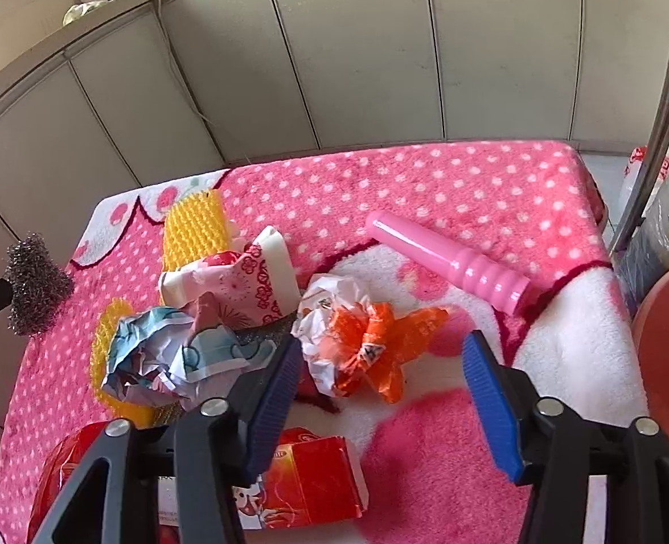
From where the camera stands, is the spot at column 360, row 69 or the spot at column 207, row 325 closer? -> the spot at column 207, row 325
From where the camera stands, is the spot at column 607, row 434 or the spot at column 544, row 381 closer? -> the spot at column 607, row 434
From where the camera stands, is the spot at column 267, row 265 or the spot at column 117, row 49 closer? -> the spot at column 267, row 265
